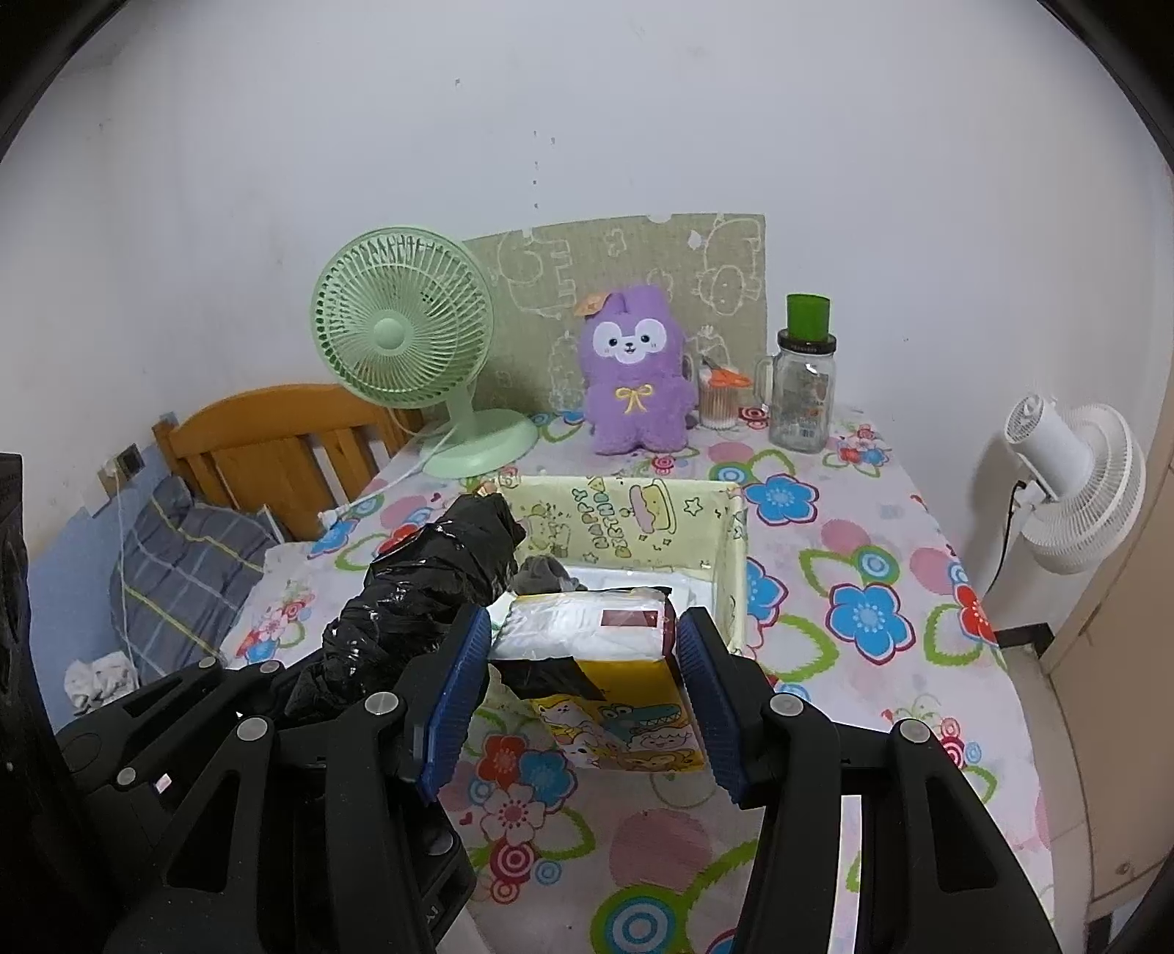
If this photo were printed on thin paper and viewed from the front, which side would the green lid be on, right or left? right
Scanning sideways across the image, starting from which edge, right or left, would the green lid turn up later? left
